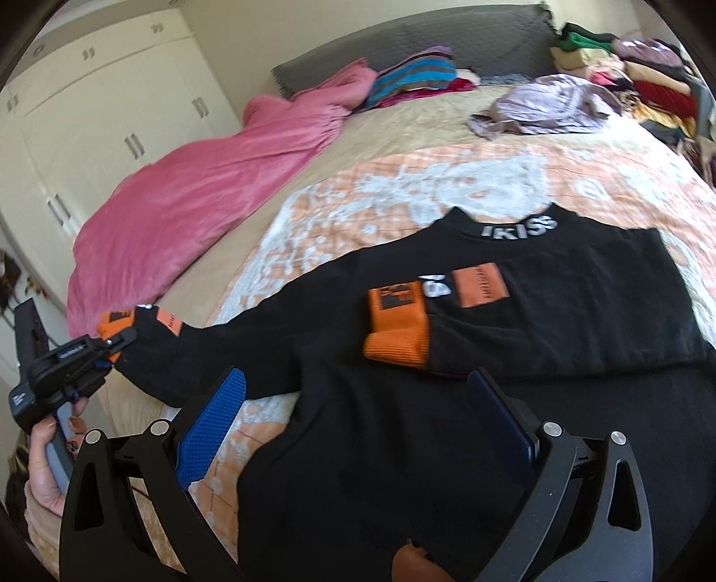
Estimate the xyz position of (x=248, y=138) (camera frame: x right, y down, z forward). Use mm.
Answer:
(-354, -512, 754)

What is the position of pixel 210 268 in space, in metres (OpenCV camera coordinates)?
(-0.325, -0.056, 0.552)

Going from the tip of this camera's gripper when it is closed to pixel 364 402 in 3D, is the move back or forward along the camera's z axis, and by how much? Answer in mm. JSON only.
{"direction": "forward", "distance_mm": 66}

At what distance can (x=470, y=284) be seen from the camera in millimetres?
238

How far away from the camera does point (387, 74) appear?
1303mm

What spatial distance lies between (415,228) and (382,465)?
28.7 cm

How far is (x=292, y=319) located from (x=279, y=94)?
2522 millimetres

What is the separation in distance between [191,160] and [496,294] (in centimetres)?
81.2

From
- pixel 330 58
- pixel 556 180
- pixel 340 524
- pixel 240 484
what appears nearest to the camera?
pixel 340 524

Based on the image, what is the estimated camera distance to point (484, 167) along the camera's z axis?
1.341 ft

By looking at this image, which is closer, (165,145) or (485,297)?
(485,297)

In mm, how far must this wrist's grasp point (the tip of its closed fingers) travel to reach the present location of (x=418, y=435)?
75

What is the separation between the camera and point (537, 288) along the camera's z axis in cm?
20.6

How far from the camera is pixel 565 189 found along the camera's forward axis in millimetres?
297

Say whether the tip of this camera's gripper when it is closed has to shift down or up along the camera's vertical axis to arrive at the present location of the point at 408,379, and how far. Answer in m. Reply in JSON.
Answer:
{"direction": "down", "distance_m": 0.028}

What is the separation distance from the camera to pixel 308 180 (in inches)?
28.64

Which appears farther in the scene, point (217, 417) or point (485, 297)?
point (485, 297)

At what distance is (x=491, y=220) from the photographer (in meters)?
0.306

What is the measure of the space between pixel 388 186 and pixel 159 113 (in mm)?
2368

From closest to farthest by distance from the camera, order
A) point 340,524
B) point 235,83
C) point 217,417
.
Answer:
point 217,417 < point 340,524 < point 235,83

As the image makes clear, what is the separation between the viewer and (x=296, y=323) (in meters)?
0.285

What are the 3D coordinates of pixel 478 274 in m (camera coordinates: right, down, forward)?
(0.116, -0.018, 0.241)

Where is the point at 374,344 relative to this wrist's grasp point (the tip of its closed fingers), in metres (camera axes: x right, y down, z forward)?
(0.013, 0.003, 0.080)

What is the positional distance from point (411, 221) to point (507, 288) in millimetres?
186

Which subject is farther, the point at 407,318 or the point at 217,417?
the point at 407,318

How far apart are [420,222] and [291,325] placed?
0.216 metres

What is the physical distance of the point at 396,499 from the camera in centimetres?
13.2
